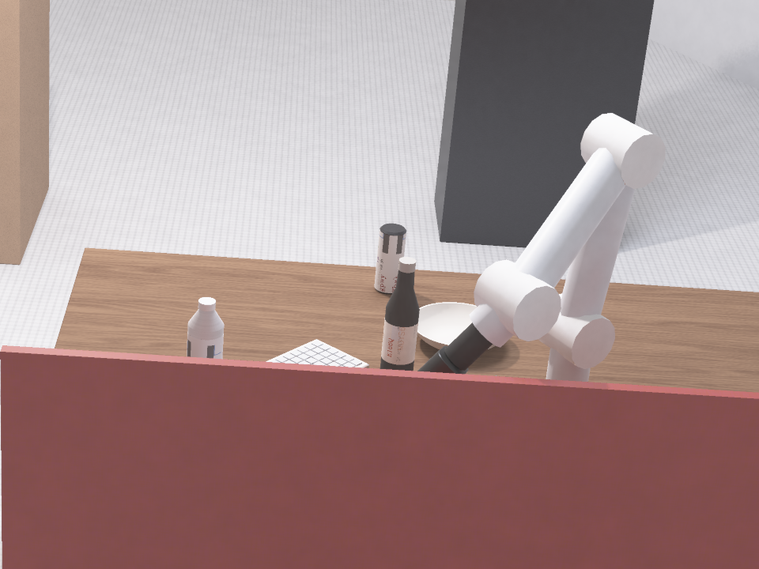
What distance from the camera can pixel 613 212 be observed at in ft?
9.396

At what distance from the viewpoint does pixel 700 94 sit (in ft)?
22.093

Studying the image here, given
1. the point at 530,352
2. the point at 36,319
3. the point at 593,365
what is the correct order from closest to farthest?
the point at 593,365
the point at 530,352
the point at 36,319

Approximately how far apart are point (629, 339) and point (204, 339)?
0.857m

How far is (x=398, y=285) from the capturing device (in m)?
3.083

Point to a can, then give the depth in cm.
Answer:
(389, 257), 343.9 cm

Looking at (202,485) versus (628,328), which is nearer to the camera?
(202,485)

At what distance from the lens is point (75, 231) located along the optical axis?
5.104m

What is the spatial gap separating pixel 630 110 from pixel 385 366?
217.8 centimetres

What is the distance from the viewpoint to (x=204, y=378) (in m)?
2.624

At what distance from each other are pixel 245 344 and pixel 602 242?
728mm

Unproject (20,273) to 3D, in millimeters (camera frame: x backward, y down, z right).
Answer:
(-4829, -31, -987)

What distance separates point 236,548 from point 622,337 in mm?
992

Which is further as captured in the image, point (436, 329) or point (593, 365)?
point (436, 329)

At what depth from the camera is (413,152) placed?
19.419 feet

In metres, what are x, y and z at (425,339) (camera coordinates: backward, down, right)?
(-3.242, 0.101, 0.085)

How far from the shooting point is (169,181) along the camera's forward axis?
5.508 metres

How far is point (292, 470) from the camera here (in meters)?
2.696
